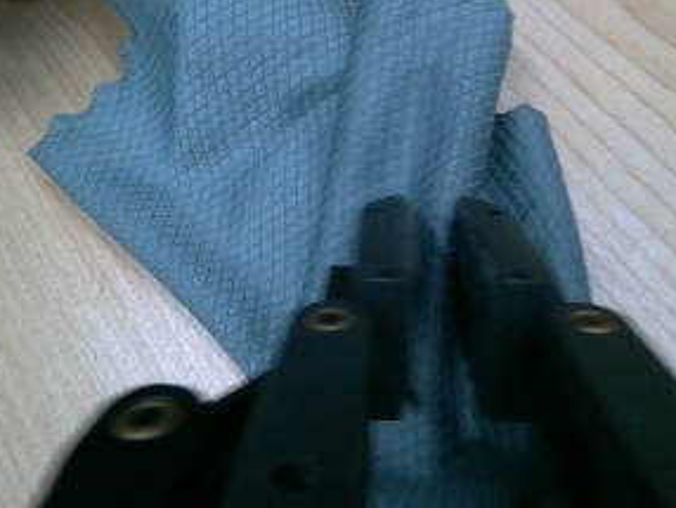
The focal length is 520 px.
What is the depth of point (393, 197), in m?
0.099
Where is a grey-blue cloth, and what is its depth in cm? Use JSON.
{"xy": [296, 105], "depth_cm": 12.0}
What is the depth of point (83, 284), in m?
0.126
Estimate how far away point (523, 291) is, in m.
0.074
